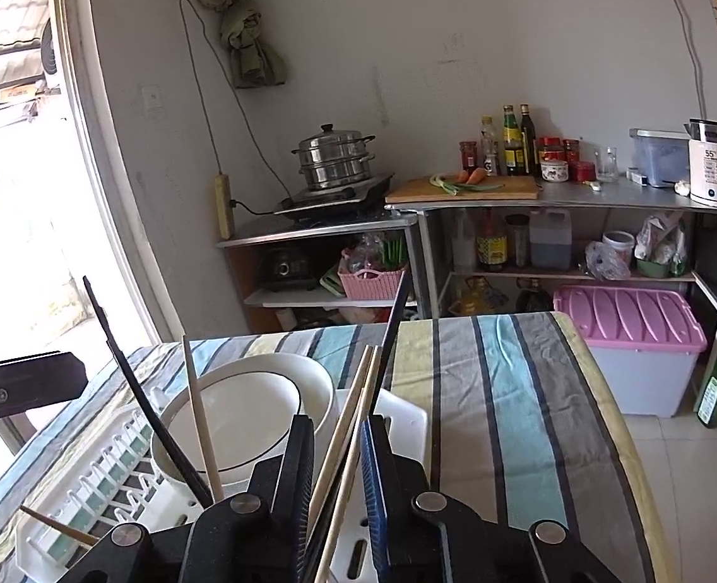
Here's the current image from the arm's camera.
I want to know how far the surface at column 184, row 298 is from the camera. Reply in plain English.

Its depth is about 1.24 meters.

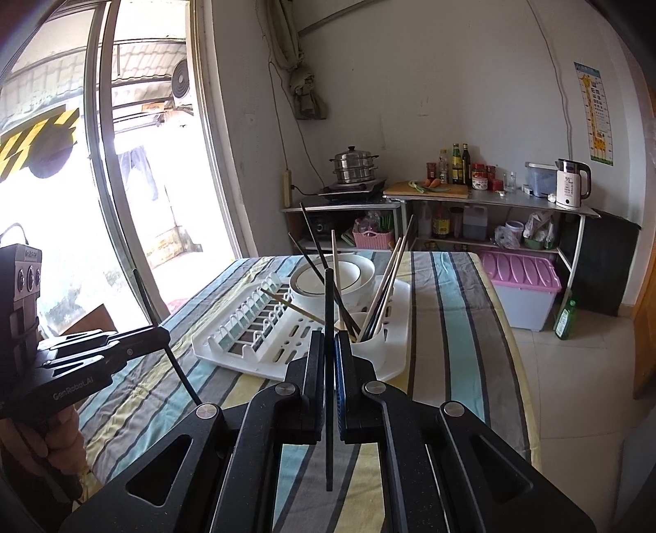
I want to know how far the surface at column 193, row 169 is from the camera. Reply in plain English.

Its depth is about 2.48 meters.

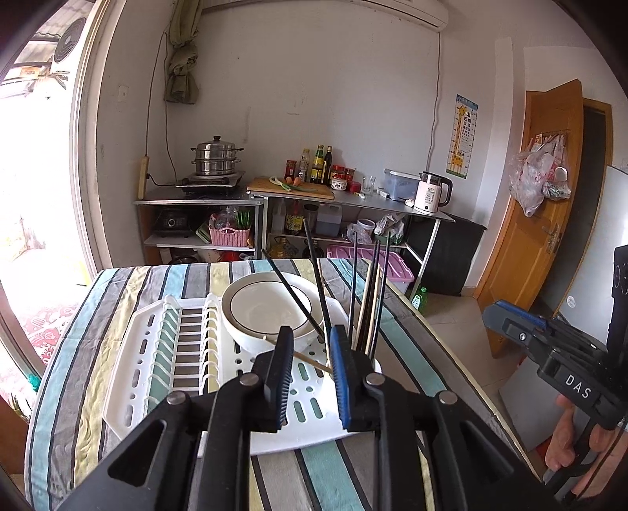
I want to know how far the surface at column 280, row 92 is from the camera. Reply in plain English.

Its depth is about 1.24 meters.

